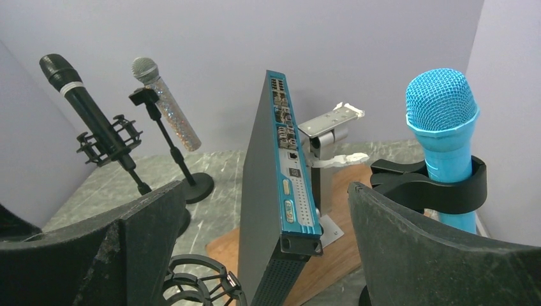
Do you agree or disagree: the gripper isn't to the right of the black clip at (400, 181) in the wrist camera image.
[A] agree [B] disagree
[A]
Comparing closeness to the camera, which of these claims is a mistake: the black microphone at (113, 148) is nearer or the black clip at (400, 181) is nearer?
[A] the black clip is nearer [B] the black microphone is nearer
[B]
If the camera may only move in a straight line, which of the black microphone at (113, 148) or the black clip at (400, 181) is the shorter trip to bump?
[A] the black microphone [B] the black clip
[B]
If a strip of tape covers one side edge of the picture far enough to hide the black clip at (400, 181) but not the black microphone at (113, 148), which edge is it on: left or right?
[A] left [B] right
[B]
